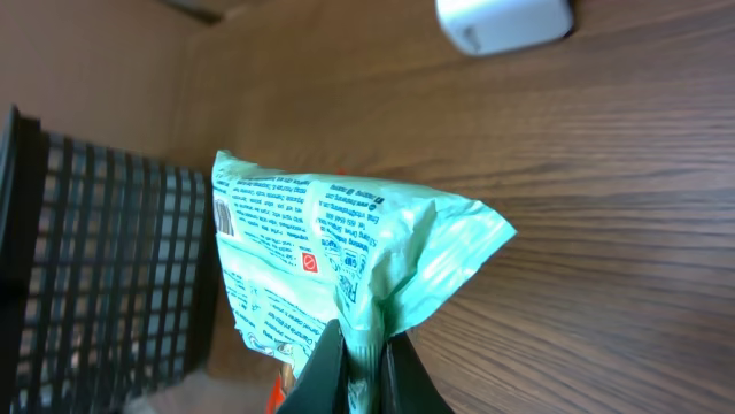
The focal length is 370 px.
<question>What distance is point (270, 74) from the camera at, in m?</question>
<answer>0.576 m</answer>
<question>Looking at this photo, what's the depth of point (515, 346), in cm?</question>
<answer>28.0 cm</answer>
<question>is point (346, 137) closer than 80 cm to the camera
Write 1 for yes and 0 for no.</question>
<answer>1</answer>
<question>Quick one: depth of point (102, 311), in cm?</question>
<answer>46.5 cm</answer>
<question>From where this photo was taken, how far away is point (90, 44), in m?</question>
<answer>0.767 m</answer>
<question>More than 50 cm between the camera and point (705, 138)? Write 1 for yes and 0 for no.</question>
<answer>0</answer>
